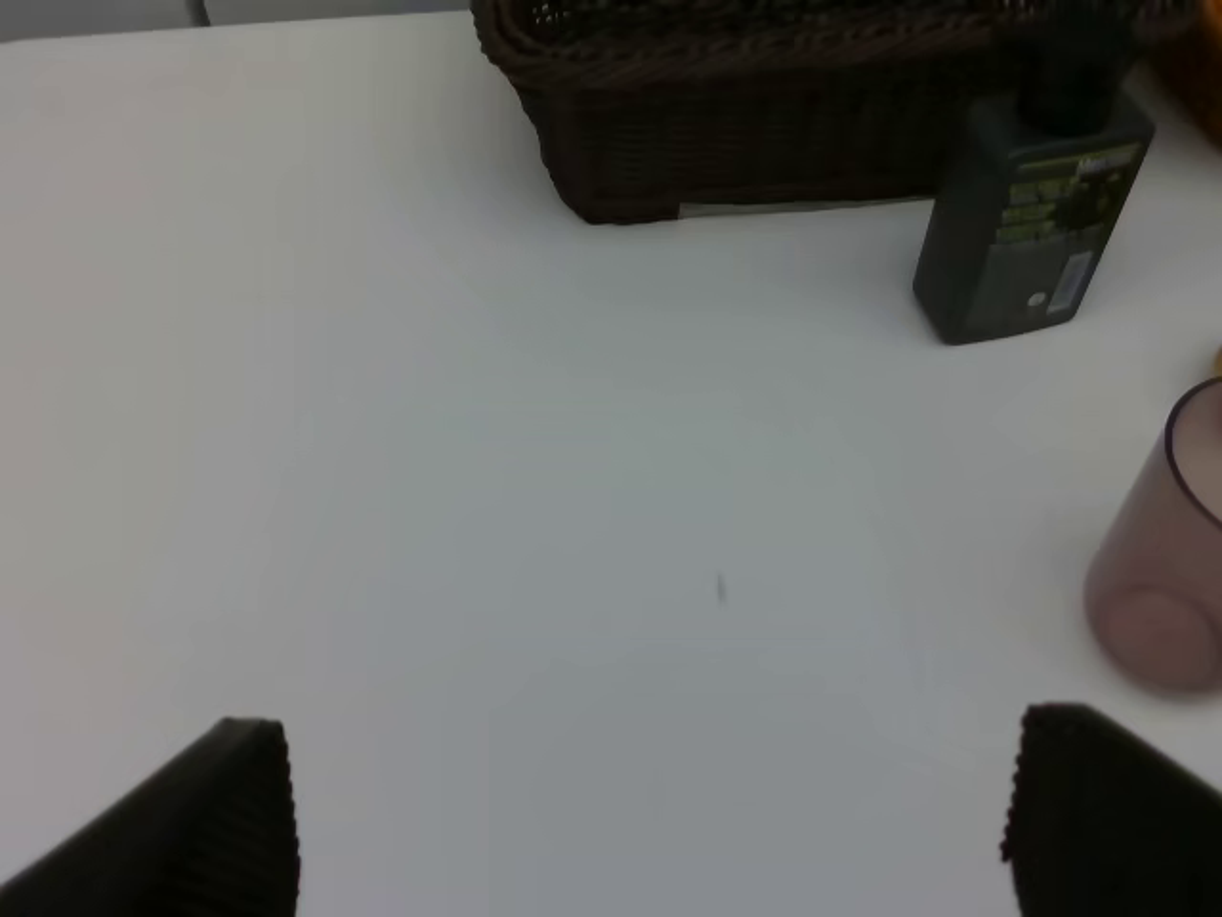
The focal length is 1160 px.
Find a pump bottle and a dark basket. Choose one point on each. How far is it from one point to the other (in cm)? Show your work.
Pump bottle: pixel (1033, 232), depth: about 46.1 cm
Dark basket: pixel (766, 115), depth: about 50.5 cm
Gap across the image: about 11.5 cm
Depth gap = 50.5 - 46.1 = 4.4 cm
Total distance = sqrt(gap across the image^2 + depth gap^2) = sqrt(11.5^2 + 4.4^2) = 12.3 cm
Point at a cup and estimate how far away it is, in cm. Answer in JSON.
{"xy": [1165, 574], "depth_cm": 36.0}
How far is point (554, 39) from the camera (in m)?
0.606
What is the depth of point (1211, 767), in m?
0.392
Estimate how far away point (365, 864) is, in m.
0.372
